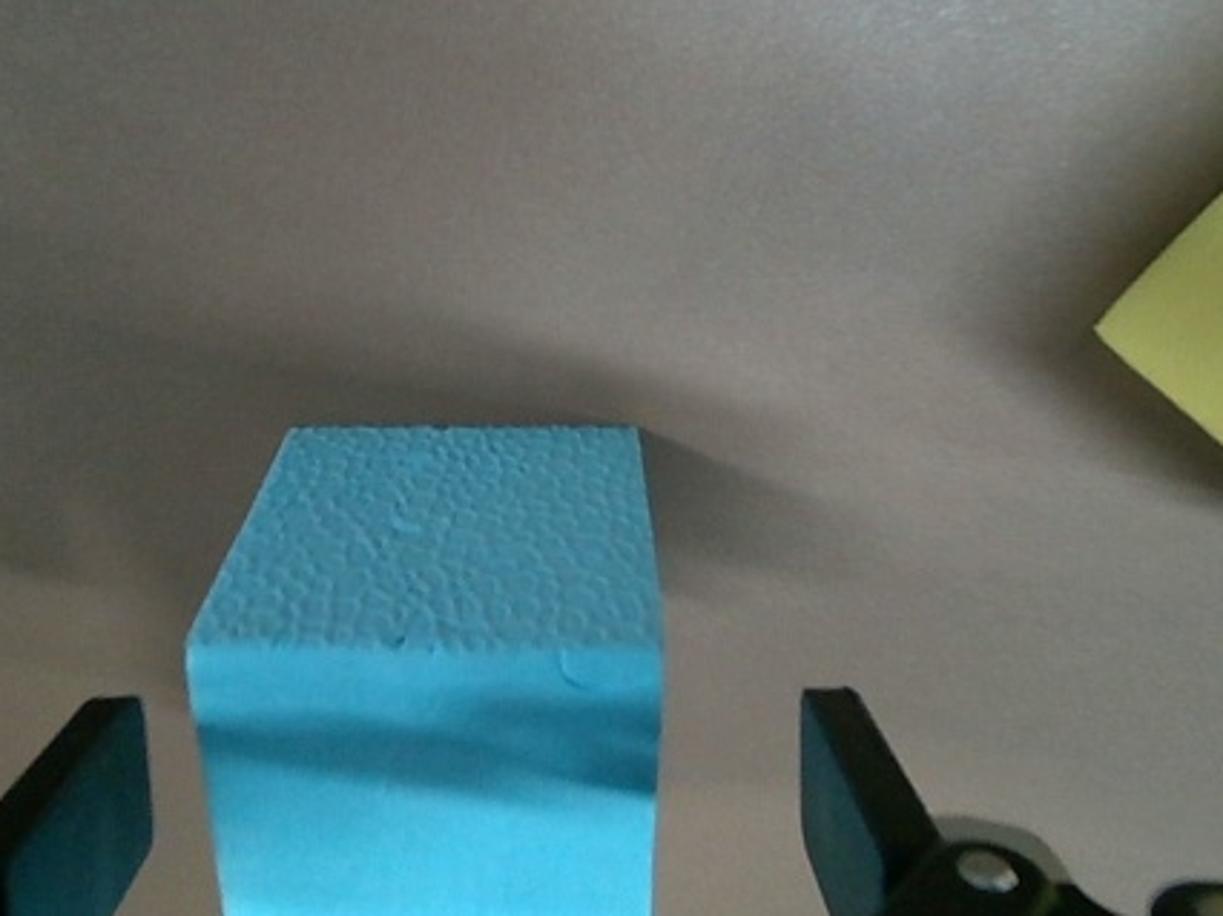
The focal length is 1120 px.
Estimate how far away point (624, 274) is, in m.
0.178
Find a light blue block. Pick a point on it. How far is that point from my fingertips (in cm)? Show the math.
Where the fingertips would meet: at (476, 704), depth: about 16.4 cm
Light blue block: at (423, 653), depth: about 13.3 cm
Ahead = object depth - fingertip depth = 13.3 - 16.4 = -3.1 cm
Right of the fingertips: about -0.4 cm
Down from the fingertips: about -1.7 cm
Total distance = sqrt(ahead^2 + right^2 + down^2) = sqrt((-3.1)^2 + (-0.4)^2 + (-1.7)^2) = 3.6 cm
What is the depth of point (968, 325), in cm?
18.1
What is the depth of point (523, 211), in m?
0.174
